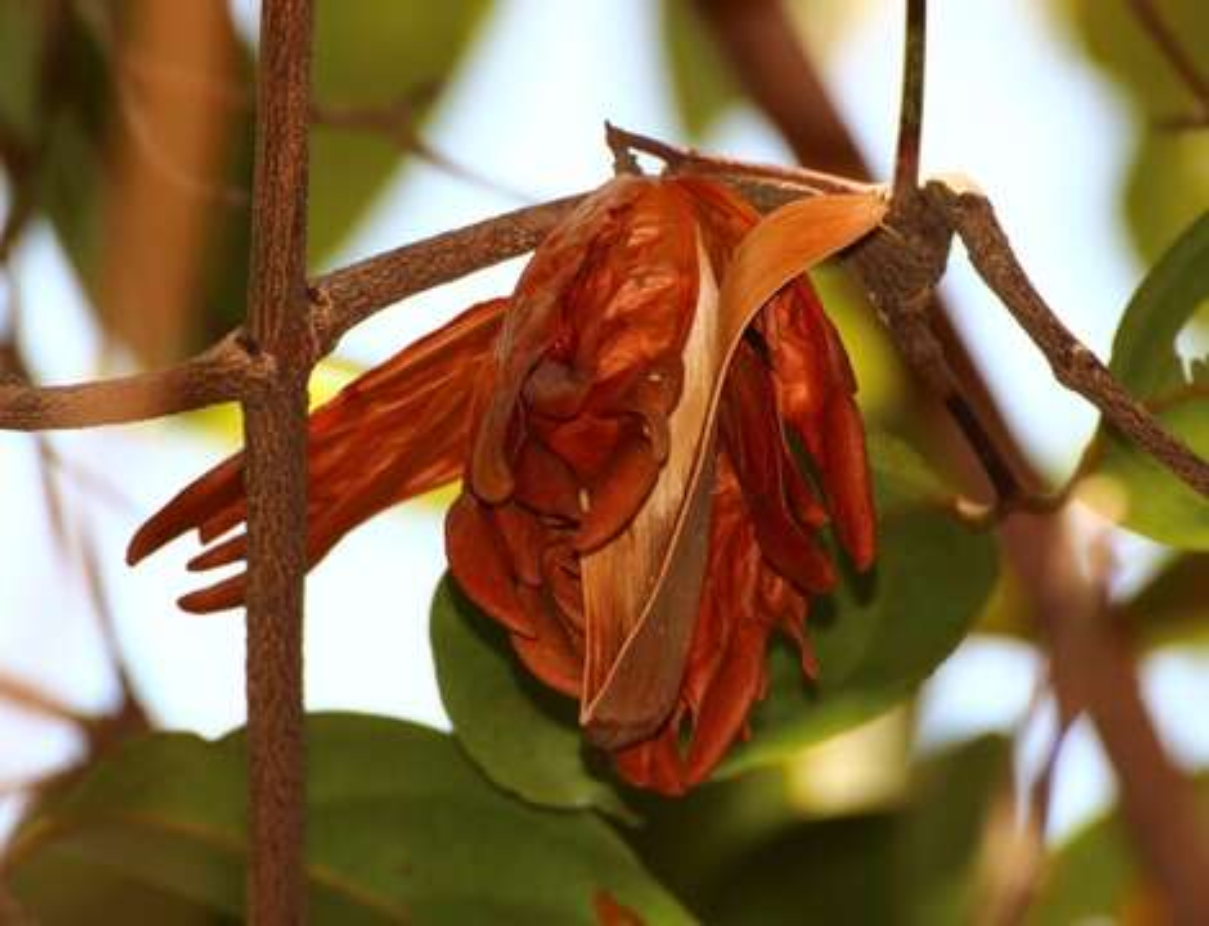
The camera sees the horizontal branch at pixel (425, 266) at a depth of 51.4 centimetres.
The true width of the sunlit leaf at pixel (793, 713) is 4.9 centimetres.
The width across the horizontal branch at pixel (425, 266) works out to 0.6 centimetres.
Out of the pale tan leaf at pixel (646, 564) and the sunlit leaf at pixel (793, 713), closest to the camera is the pale tan leaf.
